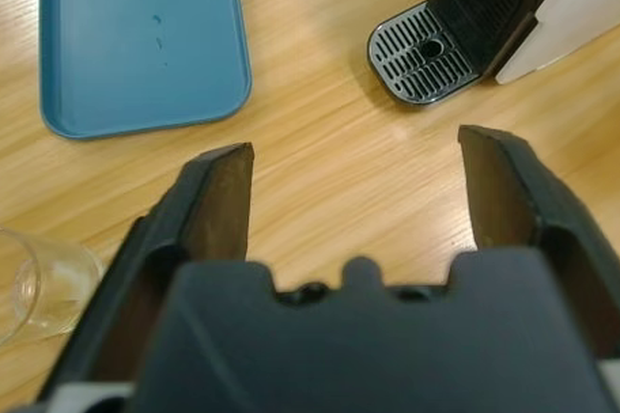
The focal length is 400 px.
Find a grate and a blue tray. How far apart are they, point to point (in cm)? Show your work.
Grate: pixel (420, 63), depth ~ 33.8 cm
Blue tray: pixel (143, 49), depth ~ 34.8 cm
Gap across the image ~ 23.8 cm
Depth gap = 34.8 - 33.8 = 1.0 cm
Distance = sqrt(gap across the image**2 + depth gap**2) = sqrt(23.8**2 + 1.0**2) = 23.8 cm
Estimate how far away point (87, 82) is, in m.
0.34
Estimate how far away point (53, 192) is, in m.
0.32
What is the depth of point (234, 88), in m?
0.34
